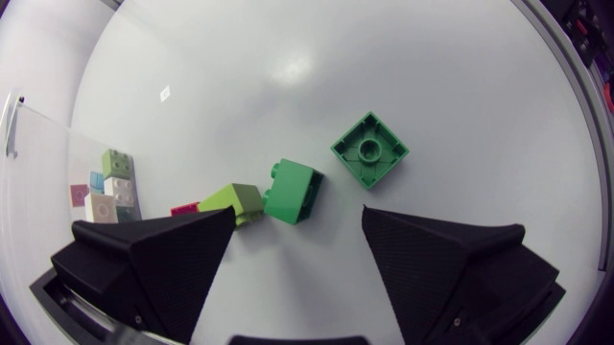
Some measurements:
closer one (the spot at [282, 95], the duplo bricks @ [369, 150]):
the duplo bricks @ [369, 150]
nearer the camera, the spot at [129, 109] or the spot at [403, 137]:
the spot at [403, 137]
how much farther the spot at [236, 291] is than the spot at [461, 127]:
2.6 centimetres
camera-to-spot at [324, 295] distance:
12.6 centimetres
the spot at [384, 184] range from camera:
12.9 centimetres
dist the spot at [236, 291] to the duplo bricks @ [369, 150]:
14.5 centimetres
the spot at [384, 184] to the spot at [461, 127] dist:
7.0 centimetres
